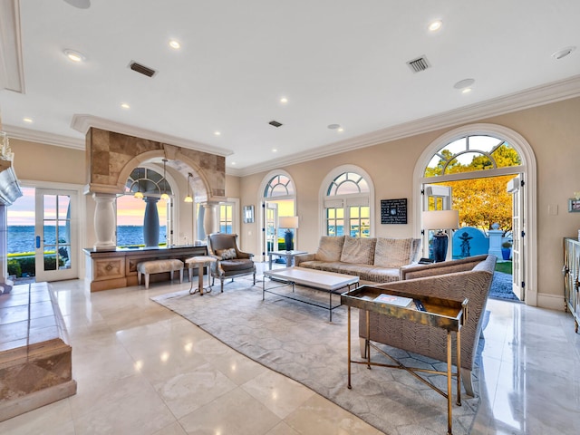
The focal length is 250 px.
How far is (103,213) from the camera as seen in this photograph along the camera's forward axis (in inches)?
189

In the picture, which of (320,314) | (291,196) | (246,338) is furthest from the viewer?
(291,196)

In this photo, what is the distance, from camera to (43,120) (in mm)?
4578

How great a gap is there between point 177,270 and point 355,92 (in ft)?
15.8

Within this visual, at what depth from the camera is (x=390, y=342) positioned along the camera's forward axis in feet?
6.98

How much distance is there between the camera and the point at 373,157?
17.9 ft

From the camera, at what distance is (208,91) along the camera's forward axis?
3.67 metres

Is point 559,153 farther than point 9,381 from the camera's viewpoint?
Yes

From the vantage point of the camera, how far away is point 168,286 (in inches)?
195

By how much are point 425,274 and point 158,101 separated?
438 centimetres

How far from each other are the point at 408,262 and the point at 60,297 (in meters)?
5.84

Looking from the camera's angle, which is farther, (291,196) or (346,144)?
(291,196)

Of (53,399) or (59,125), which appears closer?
(53,399)

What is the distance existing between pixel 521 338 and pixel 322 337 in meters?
2.11

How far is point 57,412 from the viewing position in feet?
5.41

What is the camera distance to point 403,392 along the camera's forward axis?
1819 mm

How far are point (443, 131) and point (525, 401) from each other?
13.4 ft

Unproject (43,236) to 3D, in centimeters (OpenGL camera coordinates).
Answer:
(-511, -38, -524)

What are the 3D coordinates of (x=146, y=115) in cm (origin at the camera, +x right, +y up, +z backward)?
(-252, 179, -445)

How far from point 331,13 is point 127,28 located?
1.96 m

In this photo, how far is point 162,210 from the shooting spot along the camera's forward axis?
741 centimetres

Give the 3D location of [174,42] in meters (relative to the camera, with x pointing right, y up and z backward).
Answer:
(-1.21, 1.84, -2.65)

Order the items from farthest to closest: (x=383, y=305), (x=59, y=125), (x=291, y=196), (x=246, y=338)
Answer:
(x=291, y=196), (x=59, y=125), (x=246, y=338), (x=383, y=305)
